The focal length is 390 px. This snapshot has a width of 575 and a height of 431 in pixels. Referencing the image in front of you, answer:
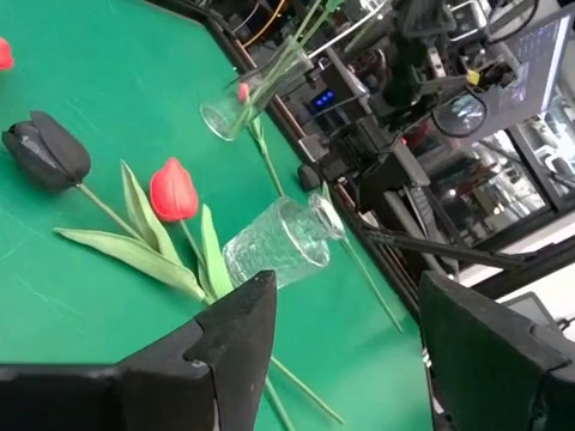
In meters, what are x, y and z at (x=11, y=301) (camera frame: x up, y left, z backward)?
(-0.042, 0.134, -0.190)

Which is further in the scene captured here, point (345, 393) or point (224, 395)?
point (345, 393)

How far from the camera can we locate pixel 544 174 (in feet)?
10.65

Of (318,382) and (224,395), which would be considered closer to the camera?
(224,395)

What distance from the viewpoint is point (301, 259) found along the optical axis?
1.042 ft

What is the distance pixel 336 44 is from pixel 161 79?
0.77 m

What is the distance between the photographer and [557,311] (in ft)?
10.61

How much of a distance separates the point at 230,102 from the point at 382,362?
39.7cm

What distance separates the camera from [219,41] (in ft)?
2.37

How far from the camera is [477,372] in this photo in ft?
0.23

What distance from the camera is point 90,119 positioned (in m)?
0.31

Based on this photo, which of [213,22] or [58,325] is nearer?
[58,325]

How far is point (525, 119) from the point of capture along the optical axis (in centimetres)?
133.6

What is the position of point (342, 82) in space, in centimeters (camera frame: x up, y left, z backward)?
(36.4, -14.9, -105.4)

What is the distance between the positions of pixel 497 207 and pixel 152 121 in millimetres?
3703

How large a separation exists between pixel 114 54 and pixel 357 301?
1.439 feet

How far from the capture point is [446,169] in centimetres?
354.7
